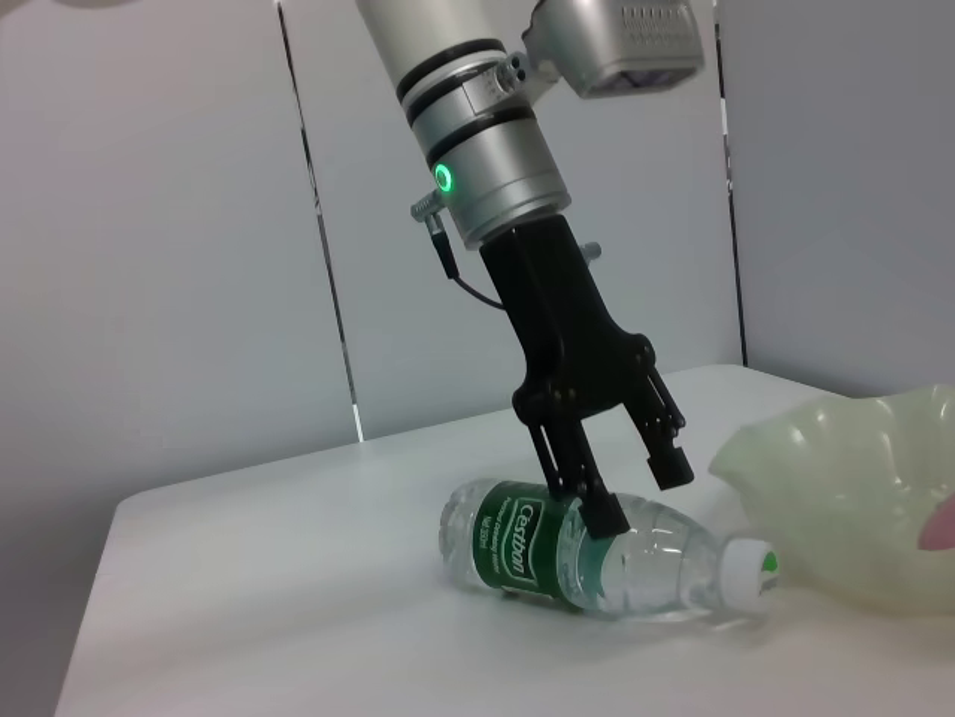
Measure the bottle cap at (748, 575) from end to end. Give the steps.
Physical span ≈ 3.3 cm
Edge pixels: (744, 612), (752, 540)
Span in pixels = √((752 − 744)² + (612 − 540)²) = 72 px
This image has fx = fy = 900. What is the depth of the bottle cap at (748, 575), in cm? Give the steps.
Depth = focal length × physical span ÷ span in pixels = 900 × 3.3 ÷ 72 = 41.2 cm
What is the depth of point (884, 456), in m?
0.547
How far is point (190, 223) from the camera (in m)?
0.793
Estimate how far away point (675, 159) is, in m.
0.890
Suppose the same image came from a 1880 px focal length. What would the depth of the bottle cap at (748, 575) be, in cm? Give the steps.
Depth = focal length × physical span ÷ span in pixels = 1880 × 3.3 ÷ 72 = 86.2 cm
